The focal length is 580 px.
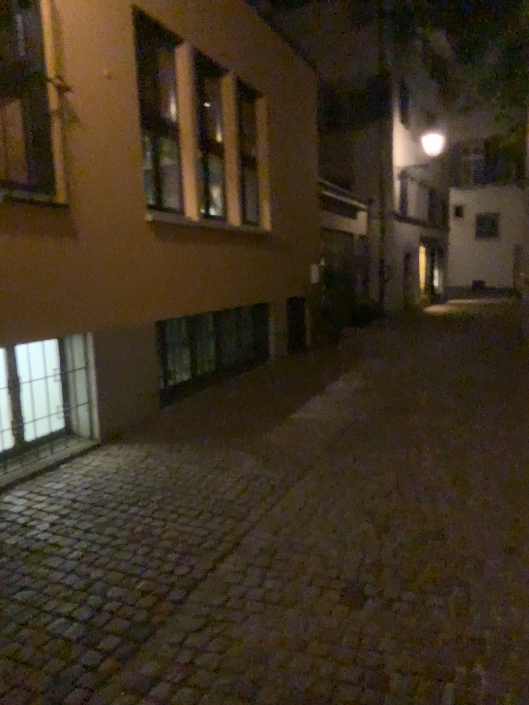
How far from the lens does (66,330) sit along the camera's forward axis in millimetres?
4797

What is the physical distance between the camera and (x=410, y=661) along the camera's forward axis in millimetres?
2254

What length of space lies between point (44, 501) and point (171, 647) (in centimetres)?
185

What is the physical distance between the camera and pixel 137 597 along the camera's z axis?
2.82 m

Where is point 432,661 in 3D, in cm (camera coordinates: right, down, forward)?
(66, 123, 224)

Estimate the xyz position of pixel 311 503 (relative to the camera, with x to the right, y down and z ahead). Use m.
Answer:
(0.32, 1.06, 3.82)

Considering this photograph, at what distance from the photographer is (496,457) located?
14.6 ft

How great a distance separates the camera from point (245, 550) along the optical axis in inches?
127

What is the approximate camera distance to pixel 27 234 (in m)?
4.34

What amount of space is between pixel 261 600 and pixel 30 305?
113 inches

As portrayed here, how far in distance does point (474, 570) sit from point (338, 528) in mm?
818

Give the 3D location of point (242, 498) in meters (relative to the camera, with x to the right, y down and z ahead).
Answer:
(-0.14, 1.05, 3.94)

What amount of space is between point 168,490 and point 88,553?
3.02 feet

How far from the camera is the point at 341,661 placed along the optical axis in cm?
228

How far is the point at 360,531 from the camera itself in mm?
3379

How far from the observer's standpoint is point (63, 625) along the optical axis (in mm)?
2611
